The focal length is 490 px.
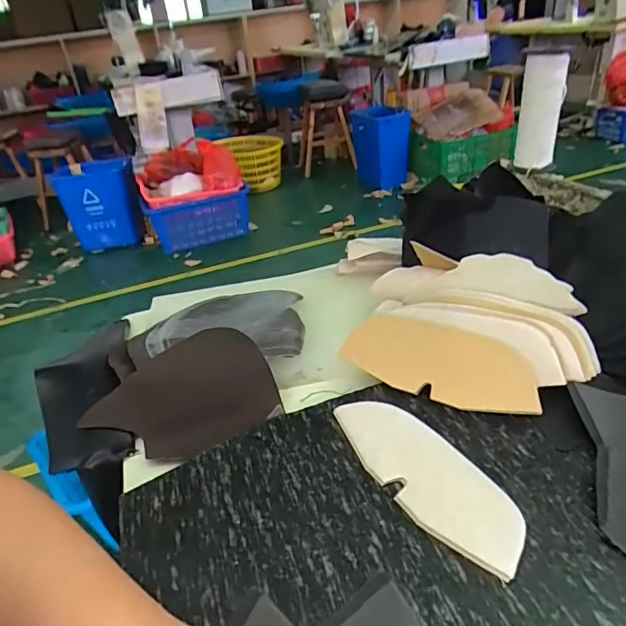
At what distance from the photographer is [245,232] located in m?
2.84

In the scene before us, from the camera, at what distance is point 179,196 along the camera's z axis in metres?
2.66

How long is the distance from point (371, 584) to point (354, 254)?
399 millimetres

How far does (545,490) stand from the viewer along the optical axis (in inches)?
12.84

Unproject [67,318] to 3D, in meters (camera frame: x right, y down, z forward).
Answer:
(-1.126, 0.027, 2.238)

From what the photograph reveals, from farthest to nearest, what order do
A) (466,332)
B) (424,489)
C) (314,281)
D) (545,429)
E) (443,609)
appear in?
(314,281)
(466,332)
(545,429)
(424,489)
(443,609)

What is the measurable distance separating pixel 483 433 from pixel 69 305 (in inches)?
94.40

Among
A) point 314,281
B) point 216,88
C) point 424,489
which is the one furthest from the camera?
point 216,88

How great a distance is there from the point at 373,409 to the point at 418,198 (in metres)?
0.27

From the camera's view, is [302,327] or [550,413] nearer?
[550,413]

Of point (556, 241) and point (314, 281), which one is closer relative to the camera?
point (556, 241)

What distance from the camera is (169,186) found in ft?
8.79

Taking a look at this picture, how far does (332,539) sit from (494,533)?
100 millimetres

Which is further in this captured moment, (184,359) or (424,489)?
(184,359)

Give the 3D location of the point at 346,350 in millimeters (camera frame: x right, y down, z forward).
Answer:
(31, 35, 461)

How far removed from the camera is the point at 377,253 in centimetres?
59.6

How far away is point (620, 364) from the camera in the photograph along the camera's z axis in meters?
0.40

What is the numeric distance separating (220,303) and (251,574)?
0.31 metres

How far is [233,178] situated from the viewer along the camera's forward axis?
263.2 centimetres

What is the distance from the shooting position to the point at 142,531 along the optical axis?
0.33 meters

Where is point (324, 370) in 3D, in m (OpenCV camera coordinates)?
(0.011, 0.055, 0.466)

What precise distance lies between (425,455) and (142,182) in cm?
265.2

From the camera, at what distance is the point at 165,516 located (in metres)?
0.34
